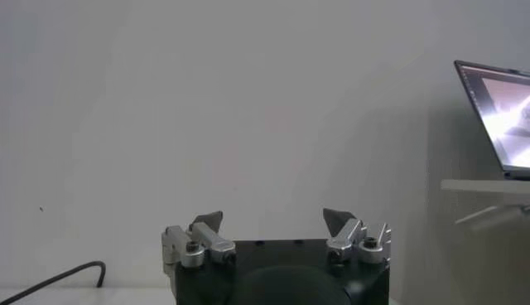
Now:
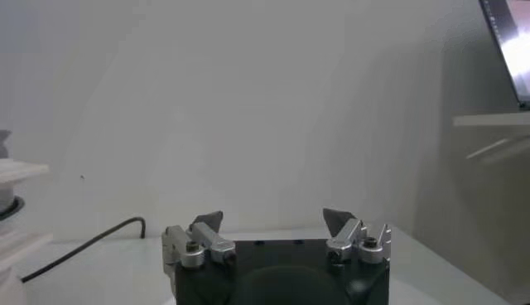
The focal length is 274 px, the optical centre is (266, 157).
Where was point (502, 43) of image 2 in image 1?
[482, 115]
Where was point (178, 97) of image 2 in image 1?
[165, 134]
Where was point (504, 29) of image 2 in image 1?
[483, 102]
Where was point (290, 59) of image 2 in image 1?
[283, 109]
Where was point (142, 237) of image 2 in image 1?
[98, 286]
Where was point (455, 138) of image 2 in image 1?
[441, 202]
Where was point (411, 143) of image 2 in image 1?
[399, 204]
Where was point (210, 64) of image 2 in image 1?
[203, 105]
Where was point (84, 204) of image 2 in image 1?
[36, 241]
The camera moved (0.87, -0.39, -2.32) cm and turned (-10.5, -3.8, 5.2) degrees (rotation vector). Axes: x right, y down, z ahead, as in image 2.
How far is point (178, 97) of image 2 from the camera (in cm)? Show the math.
Match in image 1: (165, 134)
Lens distortion: small
Without the rotation = (165, 134) rotated by (10.5, 3.8, -5.2) degrees = (179, 92)
Parallax in y = 92 - 97 = -5 px, too small to triangulate
Depth ≈ 53.3 cm
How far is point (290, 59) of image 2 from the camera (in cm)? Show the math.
Match in image 1: (283, 109)
Lens distortion: small
Without the rotation = (283, 109) rotated by (10.5, 3.8, -5.2) degrees = (296, 52)
Parallax in y = 52 - 59 = -7 px, too small to triangulate
Depth ≈ 53.9 cm
